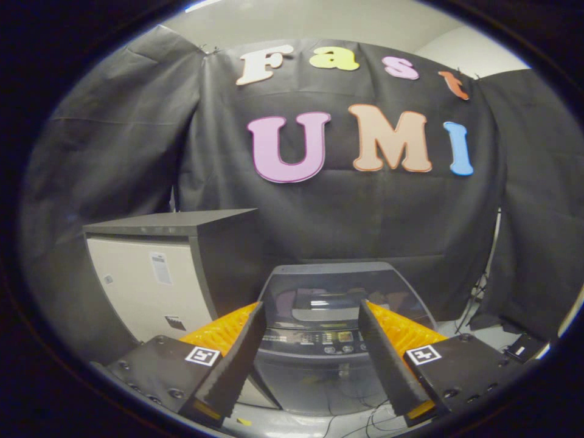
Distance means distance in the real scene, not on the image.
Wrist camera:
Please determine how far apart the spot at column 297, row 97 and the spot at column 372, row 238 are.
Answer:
Roughly 66.3cm.
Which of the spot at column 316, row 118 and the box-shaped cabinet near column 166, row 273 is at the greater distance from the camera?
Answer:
Looks like the spot at column 316, row 118.
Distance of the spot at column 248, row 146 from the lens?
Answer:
Close to 66.5cm.
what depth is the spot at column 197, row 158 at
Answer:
Looks like 66.8cm.
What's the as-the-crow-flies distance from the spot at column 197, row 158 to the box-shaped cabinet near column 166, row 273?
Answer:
Somewhere around 59.4cm.
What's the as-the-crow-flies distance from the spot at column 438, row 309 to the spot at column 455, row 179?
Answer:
They're about 71.3cm apart.
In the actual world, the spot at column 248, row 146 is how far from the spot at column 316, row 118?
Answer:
Close to 26.2cm.
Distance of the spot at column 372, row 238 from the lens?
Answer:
That's 66.0cm.
